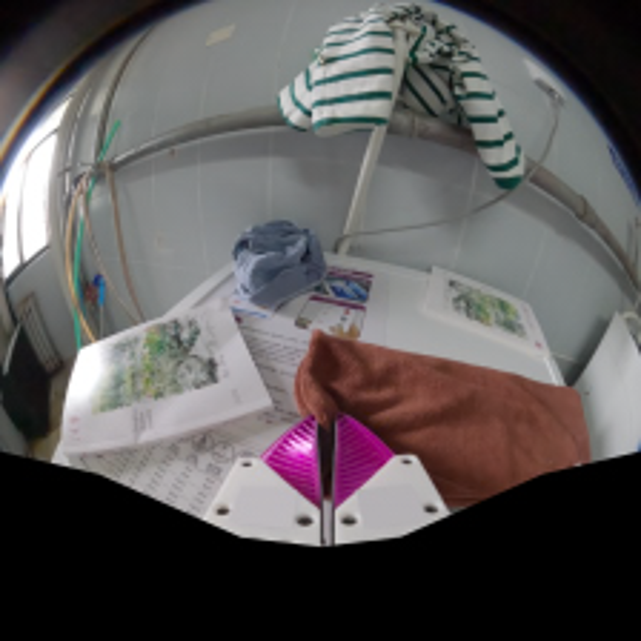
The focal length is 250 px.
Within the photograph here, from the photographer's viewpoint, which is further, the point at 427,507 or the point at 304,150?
the point at 304,150

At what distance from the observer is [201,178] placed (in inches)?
19.39

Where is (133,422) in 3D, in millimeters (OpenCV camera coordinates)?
(-164, 89, 156)

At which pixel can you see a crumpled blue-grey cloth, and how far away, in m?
(276, 261), 0.344 m

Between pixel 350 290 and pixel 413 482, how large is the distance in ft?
1.039

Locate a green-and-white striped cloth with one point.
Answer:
[402, 72]

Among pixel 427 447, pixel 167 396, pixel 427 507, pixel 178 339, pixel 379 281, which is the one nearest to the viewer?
pixel 427 507

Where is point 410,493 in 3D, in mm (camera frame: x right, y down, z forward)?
(33, 63, 70)

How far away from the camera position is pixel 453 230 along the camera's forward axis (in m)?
0.413

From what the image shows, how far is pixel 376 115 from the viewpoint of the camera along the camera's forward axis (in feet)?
0.581

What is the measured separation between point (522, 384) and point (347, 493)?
0.253m

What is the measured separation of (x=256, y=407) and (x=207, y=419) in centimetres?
4.3

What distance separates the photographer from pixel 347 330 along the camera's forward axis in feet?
0.975

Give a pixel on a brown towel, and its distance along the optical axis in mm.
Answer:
(444, 407), 182 mm

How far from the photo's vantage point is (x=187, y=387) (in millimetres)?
198

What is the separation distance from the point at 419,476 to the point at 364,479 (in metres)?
0.022

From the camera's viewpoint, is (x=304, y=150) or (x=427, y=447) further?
(x=304, y=150)

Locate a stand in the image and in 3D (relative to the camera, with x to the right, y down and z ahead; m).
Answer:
(367, 178), at (0.072, -0.216, 0.336)

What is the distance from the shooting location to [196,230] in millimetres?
581

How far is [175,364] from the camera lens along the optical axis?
217 millimetres

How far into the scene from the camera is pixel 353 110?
17.8cm
